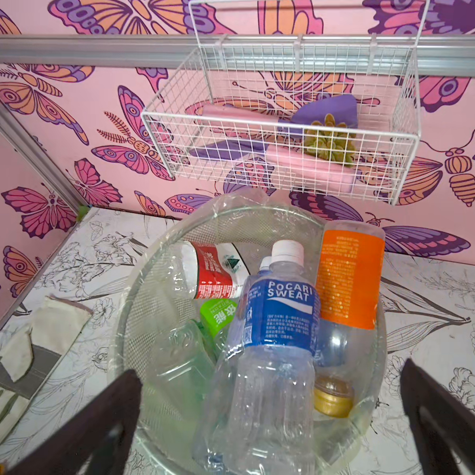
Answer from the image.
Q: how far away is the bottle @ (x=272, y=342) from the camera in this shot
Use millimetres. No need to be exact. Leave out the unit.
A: 190
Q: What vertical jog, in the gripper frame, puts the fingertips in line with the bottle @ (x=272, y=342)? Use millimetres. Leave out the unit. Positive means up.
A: -62
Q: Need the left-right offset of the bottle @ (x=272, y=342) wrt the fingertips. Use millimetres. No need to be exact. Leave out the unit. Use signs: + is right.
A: 1
